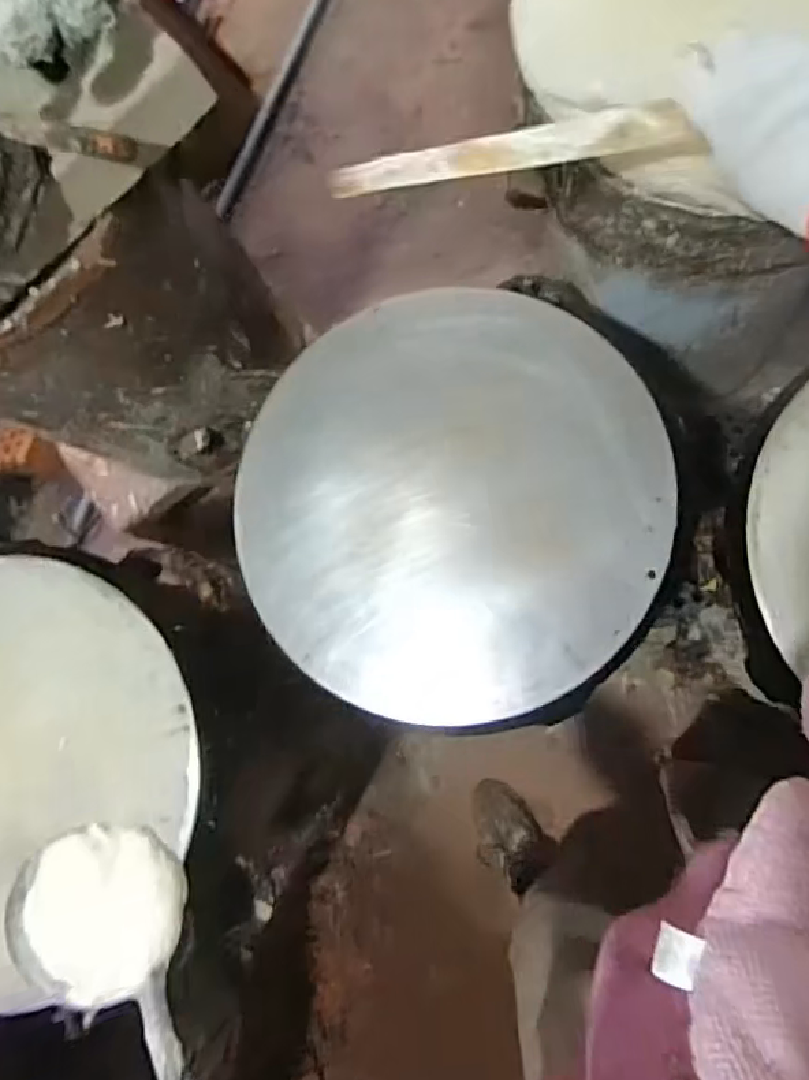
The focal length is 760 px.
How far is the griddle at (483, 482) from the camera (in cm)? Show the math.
Opposite edges: (233, 510), (680, 510)
Actual size ≈ 39.5 cm
Size in pixels = 680 − 233 = 447 px
Depth = focal length × actual size / size in pixels = 760 × 39.5 / 447 = 67.2 cm
